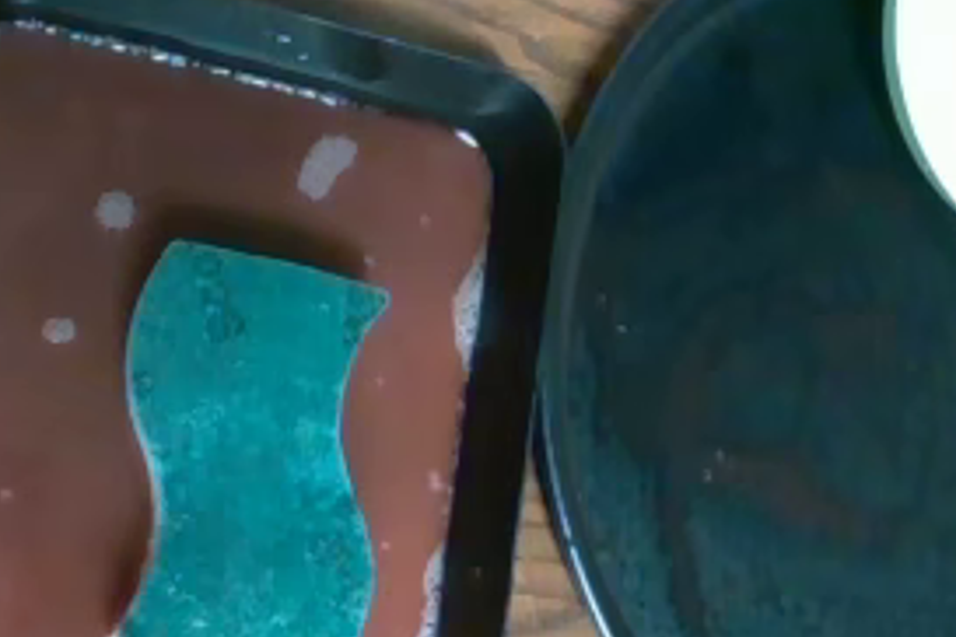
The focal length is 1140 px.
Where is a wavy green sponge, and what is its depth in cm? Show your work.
Position in the image: (246, 453)
Endpoints: (146, 454), (349, 464)
Apparent span = √((349 − 146)² + (464 − 454)²) = 203 px
True span ≈ 5.9 cm
Depth = focal length × true span ÷ apparent span = 1140 × 5.9 ÷ 203 = 33.1 cm
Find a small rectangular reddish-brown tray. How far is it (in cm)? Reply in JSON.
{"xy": [5, 404], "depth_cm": 33.0}
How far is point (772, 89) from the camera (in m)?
0.419
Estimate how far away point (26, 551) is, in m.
0.327
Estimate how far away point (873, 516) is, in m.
0.412
